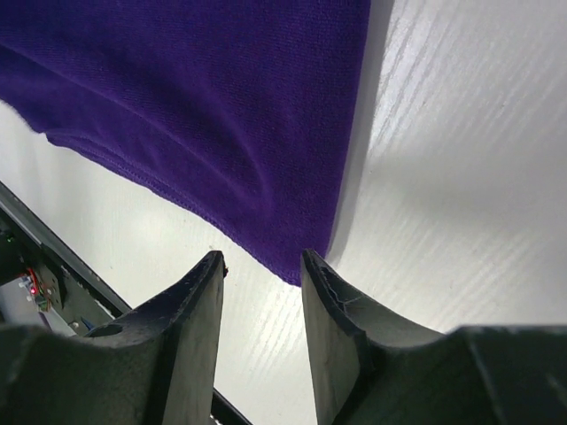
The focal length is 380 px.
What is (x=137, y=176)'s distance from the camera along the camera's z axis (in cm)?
25.7

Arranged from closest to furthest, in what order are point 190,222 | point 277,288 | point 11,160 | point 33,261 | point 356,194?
point 356,194, point 277,288, point 190,222, point 11,160, point 33,261

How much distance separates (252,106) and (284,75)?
0.070 feet

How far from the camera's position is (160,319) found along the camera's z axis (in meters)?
0.081

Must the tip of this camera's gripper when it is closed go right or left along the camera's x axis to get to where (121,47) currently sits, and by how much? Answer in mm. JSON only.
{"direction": "left", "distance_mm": 76}

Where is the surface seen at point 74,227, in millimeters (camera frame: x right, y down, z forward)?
(-216, 15, 385)

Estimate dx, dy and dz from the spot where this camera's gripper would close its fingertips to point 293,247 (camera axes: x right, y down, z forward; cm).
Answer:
(1.4, 0.1, 4.9)

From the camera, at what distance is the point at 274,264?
8.46 inches

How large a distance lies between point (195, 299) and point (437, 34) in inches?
4.75

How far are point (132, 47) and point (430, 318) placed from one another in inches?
7.85

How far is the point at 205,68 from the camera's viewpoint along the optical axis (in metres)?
0.175

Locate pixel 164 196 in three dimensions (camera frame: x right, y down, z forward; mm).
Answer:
(-81, -11, 255)

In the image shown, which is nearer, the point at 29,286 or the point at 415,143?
the point at 415,143

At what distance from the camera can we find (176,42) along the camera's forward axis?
17.7 centimetres

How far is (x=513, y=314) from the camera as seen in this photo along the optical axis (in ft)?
0.520

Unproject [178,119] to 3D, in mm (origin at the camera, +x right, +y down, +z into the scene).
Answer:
(-54, -48, 194)

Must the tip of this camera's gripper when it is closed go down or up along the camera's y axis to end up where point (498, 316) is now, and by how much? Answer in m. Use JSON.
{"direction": "down", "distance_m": 0.026}

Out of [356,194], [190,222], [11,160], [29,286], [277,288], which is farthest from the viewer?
[29,286]

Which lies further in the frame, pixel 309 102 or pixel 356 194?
pixel 356 194

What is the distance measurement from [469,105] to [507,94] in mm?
12

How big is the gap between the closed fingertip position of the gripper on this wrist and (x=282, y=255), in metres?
0.058

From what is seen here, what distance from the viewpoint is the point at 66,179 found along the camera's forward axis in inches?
13.93

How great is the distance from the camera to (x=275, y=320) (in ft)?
0.823

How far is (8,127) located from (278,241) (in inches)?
14.21

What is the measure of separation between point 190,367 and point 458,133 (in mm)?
123

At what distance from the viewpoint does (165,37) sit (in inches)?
7.06

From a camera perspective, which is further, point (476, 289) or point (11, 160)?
point (11, 160)
